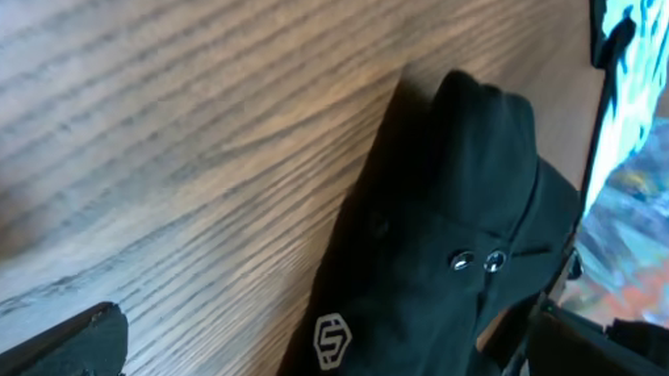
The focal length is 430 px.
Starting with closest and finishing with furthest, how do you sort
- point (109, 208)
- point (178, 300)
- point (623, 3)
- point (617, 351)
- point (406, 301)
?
point (617, 351)
point (109, 208)
point (178, 300)
point (406, 301)
point (623, 3)

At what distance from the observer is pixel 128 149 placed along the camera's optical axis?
113 millimetres

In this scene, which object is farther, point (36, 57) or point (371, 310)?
point (371, 310)

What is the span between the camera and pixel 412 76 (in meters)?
0.202

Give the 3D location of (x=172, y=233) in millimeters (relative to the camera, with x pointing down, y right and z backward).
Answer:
(14, -50, -132)

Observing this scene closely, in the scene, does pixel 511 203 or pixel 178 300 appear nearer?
pixel 178 300

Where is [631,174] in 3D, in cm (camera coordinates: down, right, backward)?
(-2.8, 60.3, -86.4)

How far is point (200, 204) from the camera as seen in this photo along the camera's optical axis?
0.446 feet

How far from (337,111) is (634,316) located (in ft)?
3.779

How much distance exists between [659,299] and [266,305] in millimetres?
1097

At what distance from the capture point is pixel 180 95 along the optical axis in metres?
0.119

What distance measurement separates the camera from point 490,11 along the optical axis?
24.1 cm

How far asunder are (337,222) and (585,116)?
425mm

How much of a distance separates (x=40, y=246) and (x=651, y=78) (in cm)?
77.9

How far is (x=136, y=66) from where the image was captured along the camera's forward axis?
108 millimetres

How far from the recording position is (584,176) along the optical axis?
589mm

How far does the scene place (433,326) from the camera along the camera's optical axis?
0.187 meters

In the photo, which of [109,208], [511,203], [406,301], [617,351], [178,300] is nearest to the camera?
[617,351]

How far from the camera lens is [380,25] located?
0.174 metres

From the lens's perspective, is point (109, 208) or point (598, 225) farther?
point (598, 225)

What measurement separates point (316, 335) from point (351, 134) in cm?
8.9

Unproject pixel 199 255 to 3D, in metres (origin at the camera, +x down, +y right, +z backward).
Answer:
(0.022, -0.045, -0.142)

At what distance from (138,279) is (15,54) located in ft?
0.226
